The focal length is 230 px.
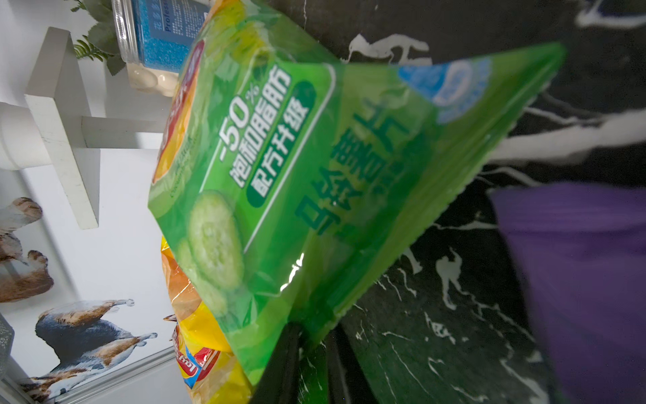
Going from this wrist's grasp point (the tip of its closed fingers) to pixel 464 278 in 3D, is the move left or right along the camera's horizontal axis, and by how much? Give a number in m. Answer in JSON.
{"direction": "right", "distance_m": 0.059}

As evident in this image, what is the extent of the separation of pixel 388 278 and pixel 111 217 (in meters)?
0.557

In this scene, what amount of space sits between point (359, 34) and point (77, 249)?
623 mm

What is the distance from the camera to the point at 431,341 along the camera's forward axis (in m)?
0.104

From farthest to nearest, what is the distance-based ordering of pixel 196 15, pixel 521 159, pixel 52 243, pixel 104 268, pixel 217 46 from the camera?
pixel 104 268 > pixel 52 243 > pixel 196 15 > pixel 217 46 > pixel 521 159

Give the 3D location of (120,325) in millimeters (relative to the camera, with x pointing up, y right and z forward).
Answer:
(-310, -530, 622)

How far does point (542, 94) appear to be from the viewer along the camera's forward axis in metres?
0.066

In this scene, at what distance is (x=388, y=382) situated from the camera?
0.127m

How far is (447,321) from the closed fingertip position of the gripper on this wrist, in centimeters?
5.7

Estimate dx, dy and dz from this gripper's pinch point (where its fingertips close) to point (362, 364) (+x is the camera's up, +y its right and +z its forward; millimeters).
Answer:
(-44, 31, 48)

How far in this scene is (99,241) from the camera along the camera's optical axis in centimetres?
46.5

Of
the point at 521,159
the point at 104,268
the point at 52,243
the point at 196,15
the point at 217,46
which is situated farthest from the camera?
the point at 104,268

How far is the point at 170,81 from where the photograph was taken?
0.910ft

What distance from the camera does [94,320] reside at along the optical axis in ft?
1.857

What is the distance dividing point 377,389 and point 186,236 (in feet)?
0.455

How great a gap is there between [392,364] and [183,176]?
149mm

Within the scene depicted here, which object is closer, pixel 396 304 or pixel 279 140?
pixel 279 140

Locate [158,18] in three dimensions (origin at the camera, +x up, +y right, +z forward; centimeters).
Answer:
(15.1, -13.4, 19.6)

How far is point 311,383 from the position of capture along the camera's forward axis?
8.8 cm

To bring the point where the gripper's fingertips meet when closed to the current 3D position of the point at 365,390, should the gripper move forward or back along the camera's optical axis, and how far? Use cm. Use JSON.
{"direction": "back", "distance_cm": 3.6}

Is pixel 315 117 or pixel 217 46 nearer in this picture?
pixel 315 117

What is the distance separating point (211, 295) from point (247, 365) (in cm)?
3.6

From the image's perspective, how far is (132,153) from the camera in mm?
412

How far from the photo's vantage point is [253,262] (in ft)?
0.319

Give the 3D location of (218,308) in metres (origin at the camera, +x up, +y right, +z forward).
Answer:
(-0.049, -0.048, 0.115)

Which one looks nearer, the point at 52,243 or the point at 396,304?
the point at 396,304

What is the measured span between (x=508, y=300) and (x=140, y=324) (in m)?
0.868
